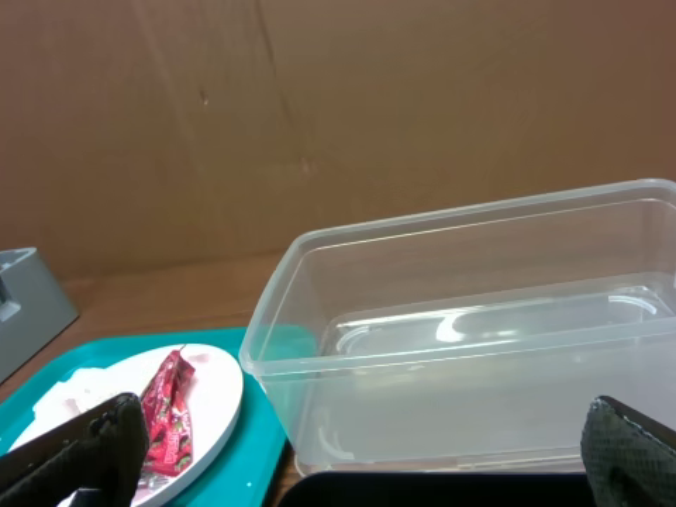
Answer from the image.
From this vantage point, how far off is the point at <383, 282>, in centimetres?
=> The depth of the point at <383, 282> is 42.4 centimetres.
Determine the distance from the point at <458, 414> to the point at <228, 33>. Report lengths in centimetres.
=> The distance separating the point at <458, 414> and the point at <228, 33> is roughly 48.8 centimetres.
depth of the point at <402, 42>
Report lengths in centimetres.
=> Looking through the camera, the point at <402, 42> is about 51.4 centimetres away.
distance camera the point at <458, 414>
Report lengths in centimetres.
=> The camera is separated from the point at <458, 414> by 26.1 centimetres.
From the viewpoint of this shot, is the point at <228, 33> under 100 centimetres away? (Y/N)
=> Y
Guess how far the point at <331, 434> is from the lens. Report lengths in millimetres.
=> From where the picture was taken, the point at <331, 434> is about 282 millimetres away.
